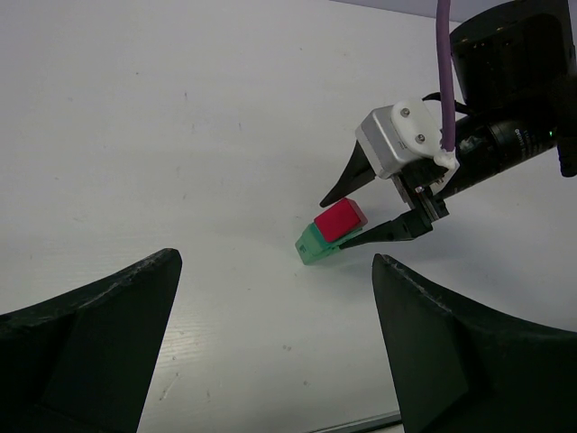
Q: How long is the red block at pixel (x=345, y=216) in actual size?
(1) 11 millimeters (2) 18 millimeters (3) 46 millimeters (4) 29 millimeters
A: 3
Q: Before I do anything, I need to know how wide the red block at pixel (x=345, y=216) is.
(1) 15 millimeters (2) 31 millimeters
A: 2
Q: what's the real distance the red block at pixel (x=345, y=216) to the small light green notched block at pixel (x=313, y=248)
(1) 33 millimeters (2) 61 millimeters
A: 2
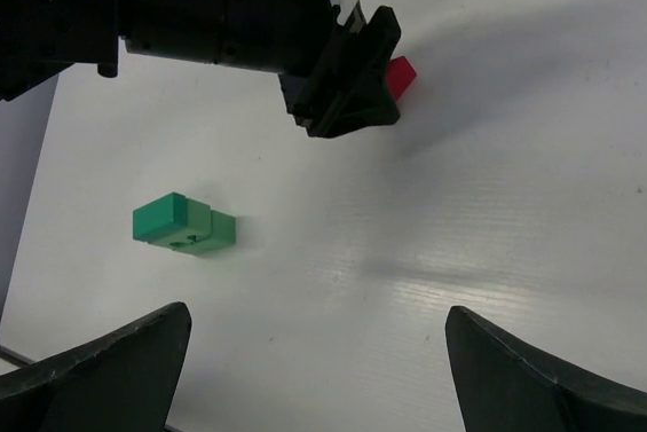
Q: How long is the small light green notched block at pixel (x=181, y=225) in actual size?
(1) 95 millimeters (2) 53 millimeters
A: 1
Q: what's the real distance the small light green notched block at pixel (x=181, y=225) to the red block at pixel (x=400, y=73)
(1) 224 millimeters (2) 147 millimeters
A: 1
